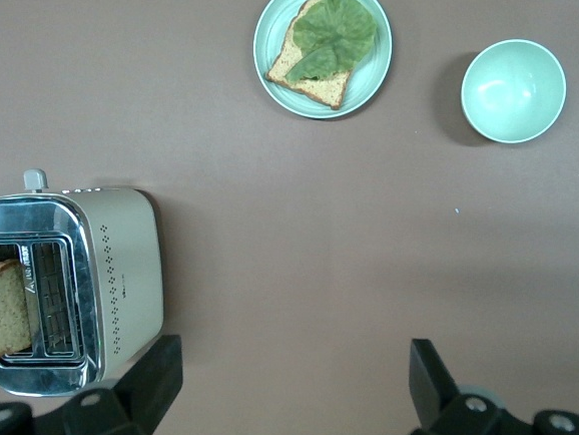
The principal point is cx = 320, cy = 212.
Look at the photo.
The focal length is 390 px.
Express the location of the toaster relative to the camera as a 3D vector in inches, with the axes being x right, y down, z forward.

(-10.8, 1.4, 17.6)

